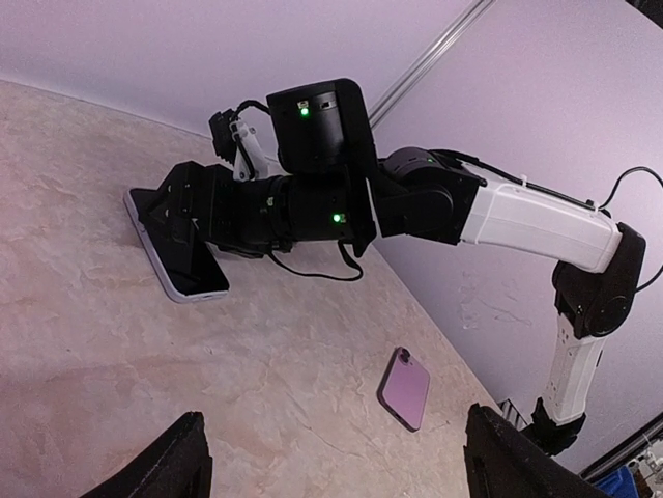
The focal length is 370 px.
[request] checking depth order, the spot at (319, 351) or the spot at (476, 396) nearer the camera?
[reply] spot at (319, 351)
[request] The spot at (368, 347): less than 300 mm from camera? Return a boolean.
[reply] false
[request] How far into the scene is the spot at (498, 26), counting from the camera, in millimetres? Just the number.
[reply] 743
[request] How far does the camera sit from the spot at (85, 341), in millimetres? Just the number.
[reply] 215
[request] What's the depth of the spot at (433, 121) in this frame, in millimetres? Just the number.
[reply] 840
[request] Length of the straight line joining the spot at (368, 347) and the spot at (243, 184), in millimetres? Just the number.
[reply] 291
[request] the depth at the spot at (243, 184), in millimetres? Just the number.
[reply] 303
